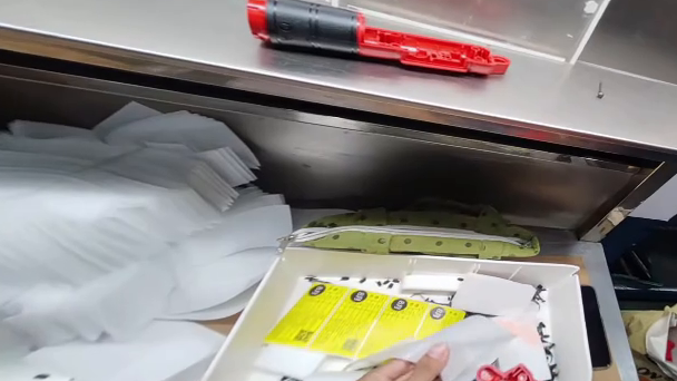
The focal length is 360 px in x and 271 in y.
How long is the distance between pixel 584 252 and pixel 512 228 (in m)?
0.217

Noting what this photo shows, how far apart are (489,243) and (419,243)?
88mm

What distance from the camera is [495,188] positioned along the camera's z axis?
1.873 feet

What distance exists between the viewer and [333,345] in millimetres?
500

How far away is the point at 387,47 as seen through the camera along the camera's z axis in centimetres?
25.5

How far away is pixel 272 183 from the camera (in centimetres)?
65.5

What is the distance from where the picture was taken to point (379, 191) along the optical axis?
62.9cm

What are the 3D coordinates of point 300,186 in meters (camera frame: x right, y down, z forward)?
(-0.050, -0.009, 0.649)

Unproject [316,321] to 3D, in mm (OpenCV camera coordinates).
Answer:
(-19, 203, 522)

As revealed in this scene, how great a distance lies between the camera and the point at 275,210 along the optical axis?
59.8 cm

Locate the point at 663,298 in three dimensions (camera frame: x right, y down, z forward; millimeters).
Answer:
(1125, 588, 1069)

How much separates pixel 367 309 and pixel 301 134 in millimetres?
298

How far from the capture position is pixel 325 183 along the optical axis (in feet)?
2.069

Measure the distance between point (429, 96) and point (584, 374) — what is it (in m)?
0.442

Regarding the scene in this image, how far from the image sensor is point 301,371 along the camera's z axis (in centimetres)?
50.3

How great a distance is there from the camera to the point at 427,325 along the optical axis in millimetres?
490

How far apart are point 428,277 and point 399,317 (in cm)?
6.8
